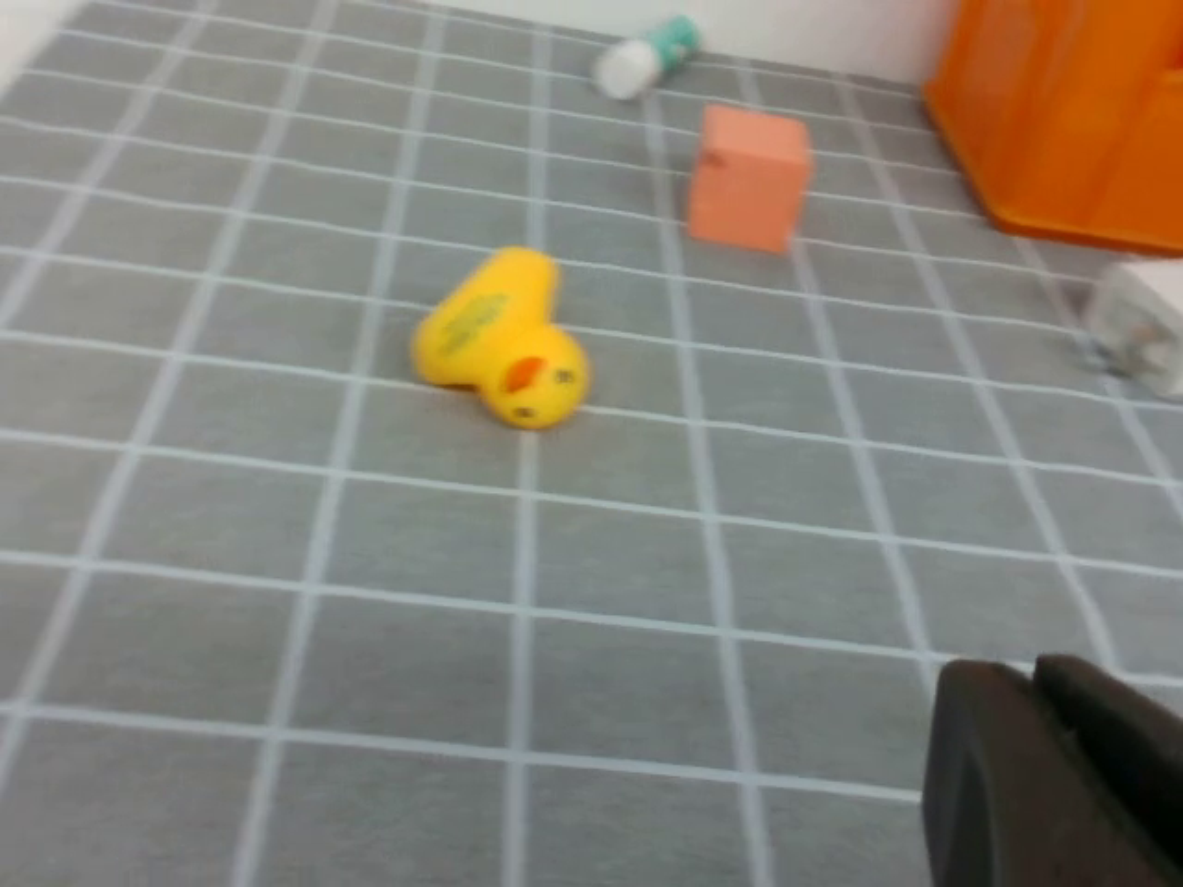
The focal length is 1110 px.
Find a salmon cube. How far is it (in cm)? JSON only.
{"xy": [749, 176], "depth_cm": 38.4}
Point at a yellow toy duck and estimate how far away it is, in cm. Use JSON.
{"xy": [501, 344], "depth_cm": 28.8}
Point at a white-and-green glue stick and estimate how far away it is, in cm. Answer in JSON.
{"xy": [646, 56], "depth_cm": 47.9}
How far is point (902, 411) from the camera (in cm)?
34.0
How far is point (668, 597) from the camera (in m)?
0.266
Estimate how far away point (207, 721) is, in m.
0.223
